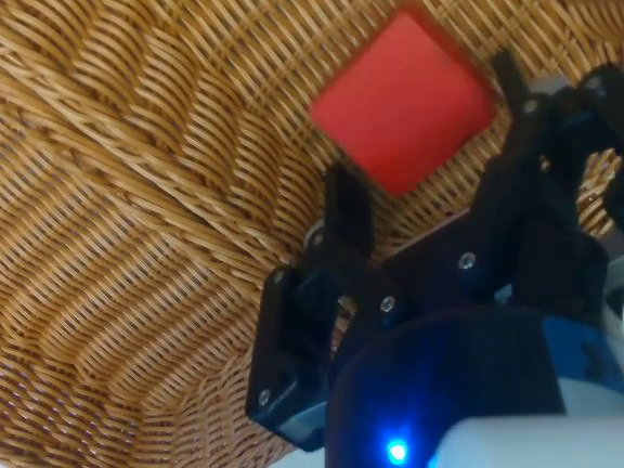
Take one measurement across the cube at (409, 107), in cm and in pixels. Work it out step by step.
Physical span ≈ 5.4 cm
Opposite edges: (357, 54), (455, 153)
Span in the image = √((455 − 357)² + (153 − 54)²) = 139 px
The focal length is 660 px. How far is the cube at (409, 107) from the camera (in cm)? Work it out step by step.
Depth = focal length × physical span / span in the image = 660 × 5.4 / 139 = 25.6 cm
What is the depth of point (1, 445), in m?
0.36
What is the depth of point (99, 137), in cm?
25.2
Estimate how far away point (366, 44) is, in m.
0.25
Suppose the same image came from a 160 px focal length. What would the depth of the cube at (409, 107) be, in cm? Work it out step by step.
Depth = focal length × physical span / span in the image = 160 × 5.4 / 139 = 6.2 cm
